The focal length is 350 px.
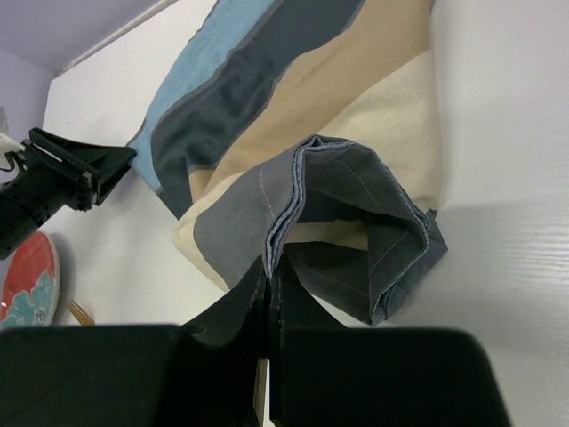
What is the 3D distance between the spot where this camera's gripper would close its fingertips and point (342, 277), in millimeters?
128

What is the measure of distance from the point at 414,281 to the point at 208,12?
1.483ft

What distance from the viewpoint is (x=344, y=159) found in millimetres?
153

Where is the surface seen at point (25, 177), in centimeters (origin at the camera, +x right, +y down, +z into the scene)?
(-29.9, -4.4, 39.9)

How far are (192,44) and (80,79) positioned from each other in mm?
384

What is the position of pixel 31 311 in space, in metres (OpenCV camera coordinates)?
(-0.448, 0.168, 0.612)

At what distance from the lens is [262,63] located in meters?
0.38

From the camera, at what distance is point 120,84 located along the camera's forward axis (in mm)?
600

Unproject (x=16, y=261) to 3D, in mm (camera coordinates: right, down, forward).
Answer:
(-502, 83, 646)

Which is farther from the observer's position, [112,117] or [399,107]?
[112,117]

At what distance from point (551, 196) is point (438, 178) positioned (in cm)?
7.0

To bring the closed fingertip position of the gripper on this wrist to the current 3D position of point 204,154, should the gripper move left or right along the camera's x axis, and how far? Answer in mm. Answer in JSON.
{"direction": "left", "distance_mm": 84}

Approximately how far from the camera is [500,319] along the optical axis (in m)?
0.22

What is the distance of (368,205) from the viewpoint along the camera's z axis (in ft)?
0.60

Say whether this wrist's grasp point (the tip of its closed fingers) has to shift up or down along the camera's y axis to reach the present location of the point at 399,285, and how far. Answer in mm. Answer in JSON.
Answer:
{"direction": "down", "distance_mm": 29}

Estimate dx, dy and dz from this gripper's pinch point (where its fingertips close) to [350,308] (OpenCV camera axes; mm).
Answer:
(54, 50, 117)

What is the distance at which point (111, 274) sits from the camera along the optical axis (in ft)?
1.64

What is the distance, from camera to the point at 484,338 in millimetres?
228

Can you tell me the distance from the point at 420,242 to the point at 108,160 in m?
0.41

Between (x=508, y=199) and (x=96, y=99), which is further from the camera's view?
(x=96, y=99)

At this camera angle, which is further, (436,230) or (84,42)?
(84,42)

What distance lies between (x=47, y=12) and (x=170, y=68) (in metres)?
0.33

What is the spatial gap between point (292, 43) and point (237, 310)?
13.31 inches

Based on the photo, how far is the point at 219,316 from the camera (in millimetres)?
83

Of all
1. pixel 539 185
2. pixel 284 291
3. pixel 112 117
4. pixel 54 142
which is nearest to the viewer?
pixel 284 291

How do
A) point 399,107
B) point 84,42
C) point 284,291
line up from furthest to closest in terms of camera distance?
1. point 84,42
2. point 399,107
3. point 284,291

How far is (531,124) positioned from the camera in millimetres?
236
